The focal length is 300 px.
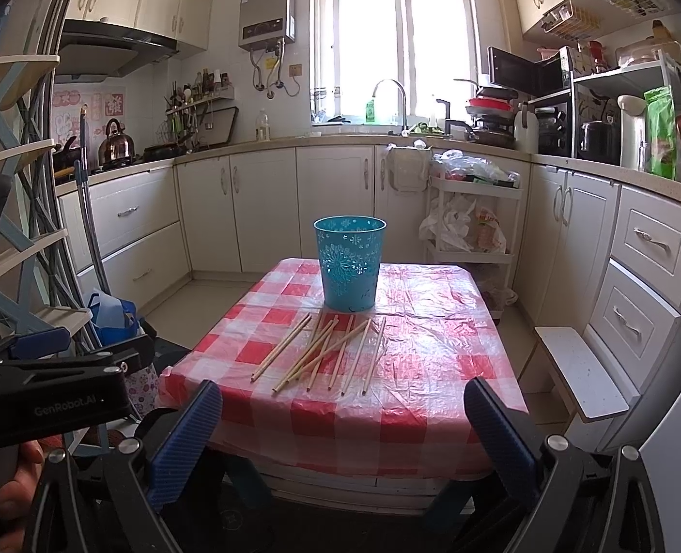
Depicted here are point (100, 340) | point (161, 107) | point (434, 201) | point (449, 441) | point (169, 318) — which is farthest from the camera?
point (161, 107)

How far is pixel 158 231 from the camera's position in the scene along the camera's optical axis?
4.570ft

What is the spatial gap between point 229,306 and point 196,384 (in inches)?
45.10

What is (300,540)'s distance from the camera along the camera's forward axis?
1.521 feet

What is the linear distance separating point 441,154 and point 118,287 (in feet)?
5.154

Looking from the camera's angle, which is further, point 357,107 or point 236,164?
point 357,107

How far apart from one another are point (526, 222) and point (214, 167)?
1594mm

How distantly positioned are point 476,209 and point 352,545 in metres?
1.275

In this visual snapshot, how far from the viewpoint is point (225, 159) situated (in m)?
1.398

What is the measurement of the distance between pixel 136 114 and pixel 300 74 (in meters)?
1.183

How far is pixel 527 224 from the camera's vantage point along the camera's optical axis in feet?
3.876

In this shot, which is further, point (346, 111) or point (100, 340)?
point (346, 111)

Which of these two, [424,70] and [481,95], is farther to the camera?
[424,70]

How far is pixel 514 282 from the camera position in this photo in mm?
1318

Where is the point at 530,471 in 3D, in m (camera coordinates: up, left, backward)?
(-0.055, -0.055, -0.058)

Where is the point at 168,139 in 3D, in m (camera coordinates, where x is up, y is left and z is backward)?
(1.022, 1.237, -1.739)

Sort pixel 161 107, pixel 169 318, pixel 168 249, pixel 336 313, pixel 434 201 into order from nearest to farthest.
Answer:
pixel 336 313, pixel 434 201, pixel 169 318, pixel 168 249, pixel 161 107

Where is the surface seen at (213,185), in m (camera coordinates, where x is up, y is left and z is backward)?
(0.503, 0.688, -1.468)

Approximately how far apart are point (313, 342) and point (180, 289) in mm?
1478

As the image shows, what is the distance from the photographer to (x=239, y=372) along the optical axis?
0.396 metres

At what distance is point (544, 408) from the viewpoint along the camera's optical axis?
779 millimetres

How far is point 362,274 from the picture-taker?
52.9cm

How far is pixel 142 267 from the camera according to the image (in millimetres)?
1292
